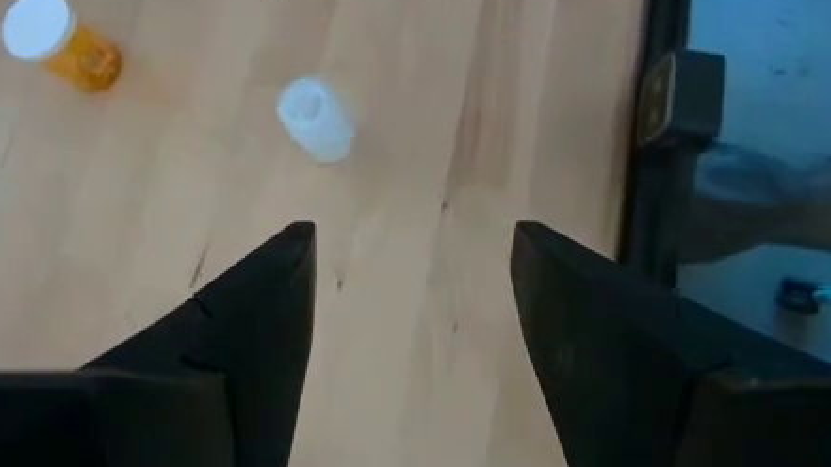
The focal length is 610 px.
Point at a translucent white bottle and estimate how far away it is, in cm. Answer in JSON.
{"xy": [309, 110], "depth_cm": 32.7}
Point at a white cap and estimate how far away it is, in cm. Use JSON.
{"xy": [38, 21], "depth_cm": 36.7}
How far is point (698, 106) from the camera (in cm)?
29.6
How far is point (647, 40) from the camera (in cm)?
37.1
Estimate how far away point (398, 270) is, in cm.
35.3
